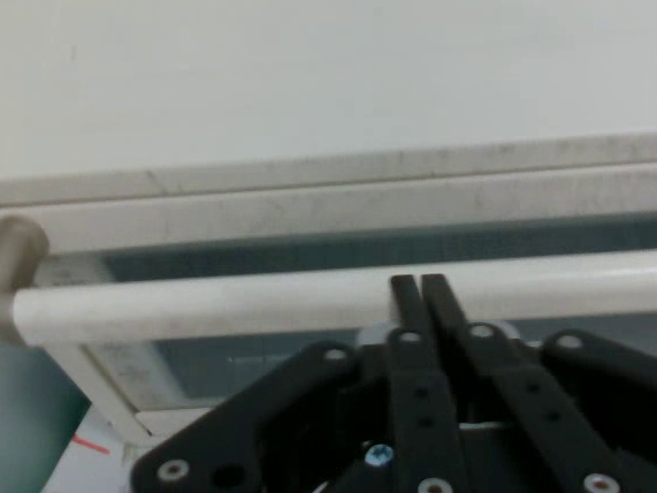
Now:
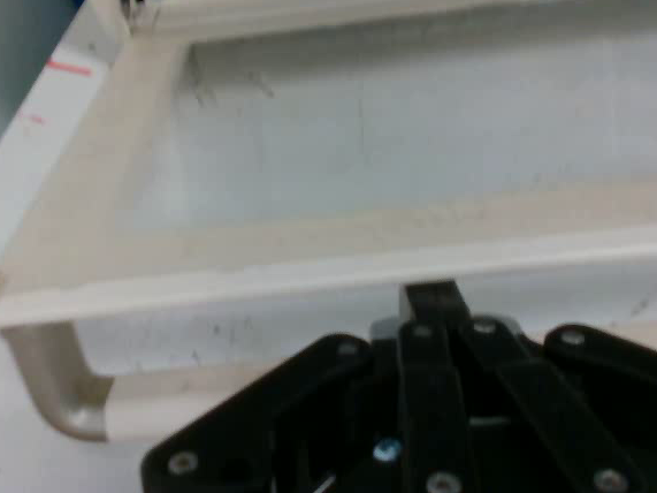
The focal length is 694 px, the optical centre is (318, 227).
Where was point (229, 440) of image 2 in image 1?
on the gripper
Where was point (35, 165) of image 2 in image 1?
out of view
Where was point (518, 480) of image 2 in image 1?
on the gripper
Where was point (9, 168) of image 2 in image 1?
out of view
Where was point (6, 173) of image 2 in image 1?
out of view
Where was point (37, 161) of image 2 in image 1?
out of view
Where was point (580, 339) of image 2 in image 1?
on the gripper
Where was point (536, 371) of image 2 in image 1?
on the gripper
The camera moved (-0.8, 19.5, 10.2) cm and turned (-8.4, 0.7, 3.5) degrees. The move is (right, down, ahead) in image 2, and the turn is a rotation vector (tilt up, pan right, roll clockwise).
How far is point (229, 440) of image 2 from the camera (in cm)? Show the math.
Same point in image 1: it moves with the camera, so can't triangulate
Depth by eye: about 11.3 cm
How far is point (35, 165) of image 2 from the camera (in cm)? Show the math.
Same point in image 1: out of view, so can't triangulate
Depth by eye: about 39.9 cm
